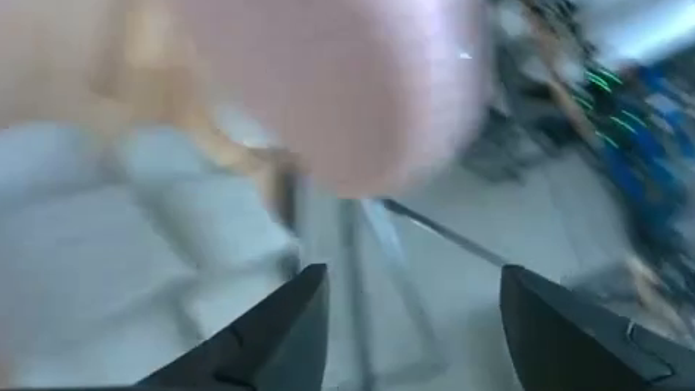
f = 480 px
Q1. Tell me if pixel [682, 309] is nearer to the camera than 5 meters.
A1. yes

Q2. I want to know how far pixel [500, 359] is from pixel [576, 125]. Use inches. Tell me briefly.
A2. The direct distance between pixel [500, 359] and pixel [576, 125] works out to 67.2 inches.

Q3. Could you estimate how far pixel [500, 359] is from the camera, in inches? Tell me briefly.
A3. The estimated depth of pixel [500, 359] from the camera is 106.1 inches.

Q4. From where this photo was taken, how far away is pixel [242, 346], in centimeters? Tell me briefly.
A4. Pixel [242, 346] is at a depth of 6.8 centimeters.

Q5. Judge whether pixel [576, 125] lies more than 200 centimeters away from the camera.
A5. yes

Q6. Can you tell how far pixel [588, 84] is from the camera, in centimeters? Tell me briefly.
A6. The distance between the lens and pixel [588, 84] is 340.1 centimeters.

